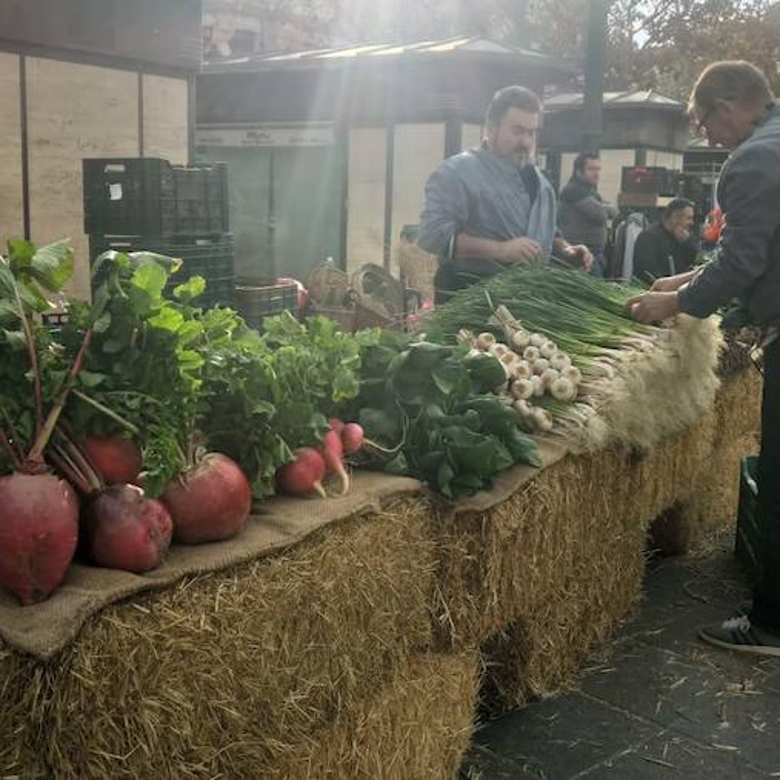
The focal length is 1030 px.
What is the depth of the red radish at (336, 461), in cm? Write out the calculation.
Opposite edges: (330, 429), (342, 494)
Actual size ≈ 19.2 cm
Size in pixels = √((342 − 330)² + (494 − 429)²) = 66 px
Depth = focal length × actual size / size in pixels = 1030 × 19.2 / 66 = 299.6 cm
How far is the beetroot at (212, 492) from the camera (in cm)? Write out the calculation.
Opposite edges: (207, 452), (207, 544)
Actual size ≈ 21.7 cm
Size in pixels = 544 − 452 = 92 px
Depth = focal length × actual size / size in pixels = 1030 × 21.7 / 92 = 242.9 cm
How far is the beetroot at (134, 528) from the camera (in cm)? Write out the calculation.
Opposite edges: (129, 484), (129, 572)
Actual size ≈ 19.8 cm
Size in pixels = 572 − 484 = 88 px
Depth = focal length × actual size / size in pixels = 1030 × 19.8 / 88 = 231.8 cm
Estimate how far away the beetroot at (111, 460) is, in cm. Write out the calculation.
Opposite edges: (84, 455), (141, 455)
Actual size ≈ 13.1 cm
Size in pixels = 141 − 84 = 57 px
Depth = focal length × actual size / size in pixels = 1030 × 13.1 / 57 = 236.7 cm
